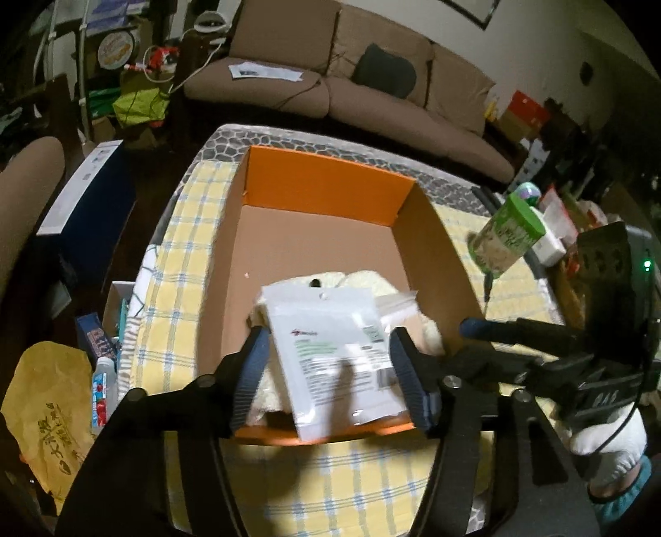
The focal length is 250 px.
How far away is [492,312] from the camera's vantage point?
14.51 inches

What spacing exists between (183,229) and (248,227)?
3.37 inches

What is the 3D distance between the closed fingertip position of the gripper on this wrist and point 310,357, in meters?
0.033

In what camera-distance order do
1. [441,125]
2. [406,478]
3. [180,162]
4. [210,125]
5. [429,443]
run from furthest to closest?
1. [441,125]
2. [180,162]
3. [210,125]
4. [429,443]
5. [406,478]

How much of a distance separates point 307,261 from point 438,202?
380 millimetres

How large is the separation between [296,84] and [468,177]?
1.006 metres

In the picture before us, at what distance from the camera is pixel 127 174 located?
2.116ft

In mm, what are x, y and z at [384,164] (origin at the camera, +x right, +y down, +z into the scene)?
(133, -239, 556)

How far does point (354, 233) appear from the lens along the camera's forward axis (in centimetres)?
36.5

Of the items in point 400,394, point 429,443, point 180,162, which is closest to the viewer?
point 400,394

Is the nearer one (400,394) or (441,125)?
(400,394)

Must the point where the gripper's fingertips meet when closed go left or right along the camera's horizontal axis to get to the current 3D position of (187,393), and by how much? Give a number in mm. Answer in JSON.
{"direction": "left", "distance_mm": 47}

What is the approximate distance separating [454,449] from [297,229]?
0.314m

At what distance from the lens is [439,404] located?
70 millimetres

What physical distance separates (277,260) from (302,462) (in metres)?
0.221

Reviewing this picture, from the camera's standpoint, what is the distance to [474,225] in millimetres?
521

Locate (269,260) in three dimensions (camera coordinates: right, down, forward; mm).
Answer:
(-69, -6, 294)

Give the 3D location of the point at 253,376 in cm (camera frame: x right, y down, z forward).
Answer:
(-3.1, 4.7, 9.7)

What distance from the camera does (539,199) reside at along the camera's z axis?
0.605m

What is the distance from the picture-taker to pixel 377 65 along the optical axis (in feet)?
3.299

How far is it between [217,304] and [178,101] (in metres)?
1.047

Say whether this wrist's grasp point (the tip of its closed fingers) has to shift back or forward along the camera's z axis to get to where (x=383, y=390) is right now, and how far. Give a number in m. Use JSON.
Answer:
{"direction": "forward", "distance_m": 0.025}

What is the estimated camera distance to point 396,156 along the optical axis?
61.2 centimetres

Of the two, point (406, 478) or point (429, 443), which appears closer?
point (406, 478)

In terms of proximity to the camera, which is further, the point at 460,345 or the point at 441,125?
the point at 441,125

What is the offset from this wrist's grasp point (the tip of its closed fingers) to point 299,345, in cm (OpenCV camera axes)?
(-1.8, 1.6, 2.6)

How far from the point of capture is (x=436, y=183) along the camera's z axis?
1.938 feet
